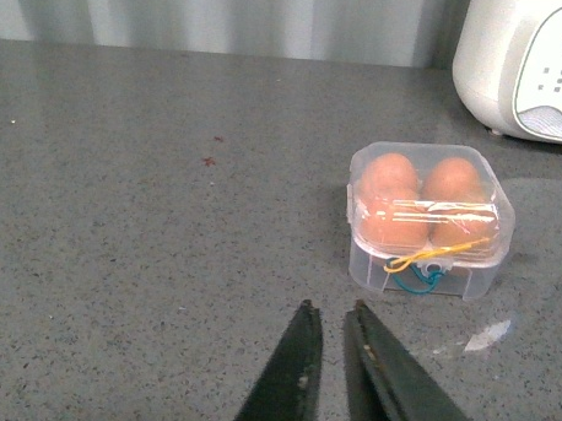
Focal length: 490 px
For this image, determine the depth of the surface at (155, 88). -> 60.2 cm
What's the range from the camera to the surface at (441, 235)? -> 29.1 cm
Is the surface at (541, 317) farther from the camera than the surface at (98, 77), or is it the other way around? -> The surface at (98, 77)
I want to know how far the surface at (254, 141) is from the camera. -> 48.9 cm
